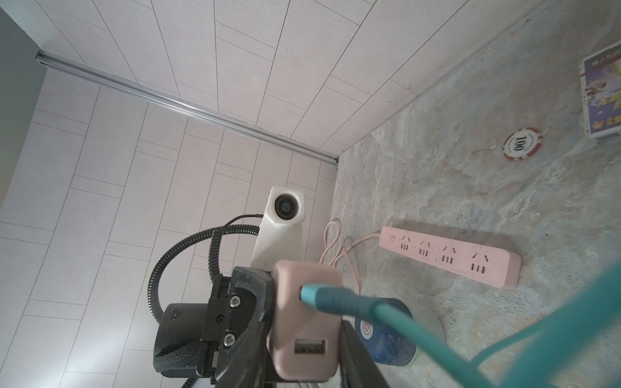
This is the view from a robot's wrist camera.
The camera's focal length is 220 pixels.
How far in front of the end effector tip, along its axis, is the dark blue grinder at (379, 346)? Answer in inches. 5.0in
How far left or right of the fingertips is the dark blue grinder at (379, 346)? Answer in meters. 0.108m to the right
